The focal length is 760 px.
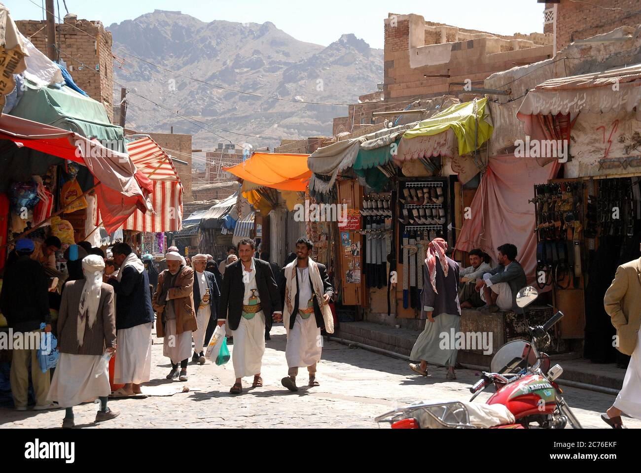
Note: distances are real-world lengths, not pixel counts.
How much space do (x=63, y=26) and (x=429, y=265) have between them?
19655 mm

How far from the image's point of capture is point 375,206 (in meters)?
13.6

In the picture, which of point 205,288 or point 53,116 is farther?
point 205,288

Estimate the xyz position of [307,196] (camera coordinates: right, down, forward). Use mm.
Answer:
(-267, -842, 16109)

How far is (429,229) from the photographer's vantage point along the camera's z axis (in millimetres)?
12344

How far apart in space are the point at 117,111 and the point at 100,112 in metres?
23.0

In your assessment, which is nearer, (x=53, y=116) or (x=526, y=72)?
(x=53, y=116)

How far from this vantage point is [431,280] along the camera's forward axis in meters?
9.53

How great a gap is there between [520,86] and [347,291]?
5508mm

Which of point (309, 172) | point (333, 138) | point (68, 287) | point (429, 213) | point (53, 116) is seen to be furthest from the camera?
point (333, 138)

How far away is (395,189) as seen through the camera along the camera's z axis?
42.6 feet

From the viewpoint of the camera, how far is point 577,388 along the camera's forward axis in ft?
28.0

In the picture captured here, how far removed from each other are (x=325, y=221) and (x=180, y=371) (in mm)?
6203

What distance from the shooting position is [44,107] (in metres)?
8.30

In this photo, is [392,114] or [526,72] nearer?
[526,72]

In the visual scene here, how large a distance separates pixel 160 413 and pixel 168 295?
7.60 ft

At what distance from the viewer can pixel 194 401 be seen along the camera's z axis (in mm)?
7926

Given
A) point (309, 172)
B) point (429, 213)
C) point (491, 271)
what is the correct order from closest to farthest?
point (491, 271) < point (429, 213) < point (309, 172)

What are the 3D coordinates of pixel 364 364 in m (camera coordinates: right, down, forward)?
(0.64, 1.87, 11.08)

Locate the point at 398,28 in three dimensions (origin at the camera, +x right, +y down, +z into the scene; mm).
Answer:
(2779, -7408, 27000)

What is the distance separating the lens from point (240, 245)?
8.71 metres

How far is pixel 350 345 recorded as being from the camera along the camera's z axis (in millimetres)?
13492

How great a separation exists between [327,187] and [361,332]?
2.69m
